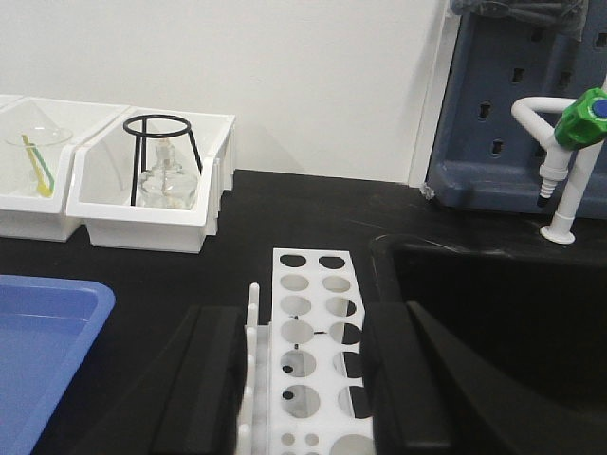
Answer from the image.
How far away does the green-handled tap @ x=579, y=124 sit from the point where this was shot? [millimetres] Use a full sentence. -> The distance from the camera to the green-handled tap @ x=579, y=124 is 401 millimetres.
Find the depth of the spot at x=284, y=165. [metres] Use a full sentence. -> The distance from the camera to the spot at x=284, y=165 is 0.802 metres.
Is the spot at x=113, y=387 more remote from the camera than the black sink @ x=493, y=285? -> no
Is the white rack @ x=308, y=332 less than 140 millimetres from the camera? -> no
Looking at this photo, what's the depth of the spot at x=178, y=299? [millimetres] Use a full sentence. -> Seen from the camera, the spot at x=178, y=299 lies at a depth of 495 millimetres.
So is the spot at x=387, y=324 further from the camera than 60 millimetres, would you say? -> yes
